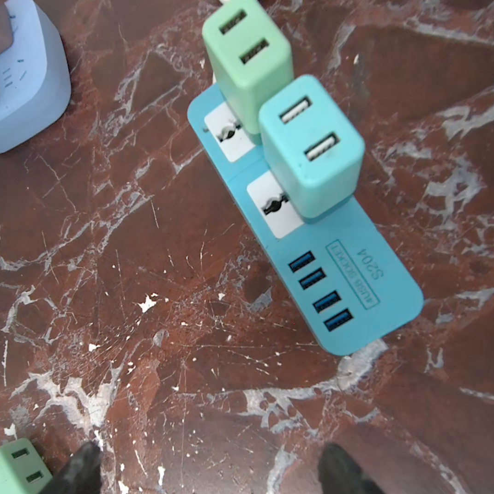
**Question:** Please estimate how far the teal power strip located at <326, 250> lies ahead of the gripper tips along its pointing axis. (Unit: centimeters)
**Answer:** 8.1 cm in the pointing direction.

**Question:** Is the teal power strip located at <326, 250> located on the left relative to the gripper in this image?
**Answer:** No.

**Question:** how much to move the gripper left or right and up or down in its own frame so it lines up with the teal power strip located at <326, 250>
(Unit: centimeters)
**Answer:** Move the gripper 6.1 cm right and 3.0 cm up.

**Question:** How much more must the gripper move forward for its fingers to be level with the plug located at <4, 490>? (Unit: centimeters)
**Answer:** Approx. 5.9 cm.

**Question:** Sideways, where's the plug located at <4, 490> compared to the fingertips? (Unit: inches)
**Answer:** Roughly 4.9 in left.

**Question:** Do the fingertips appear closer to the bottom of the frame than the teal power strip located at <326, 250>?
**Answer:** Yes.

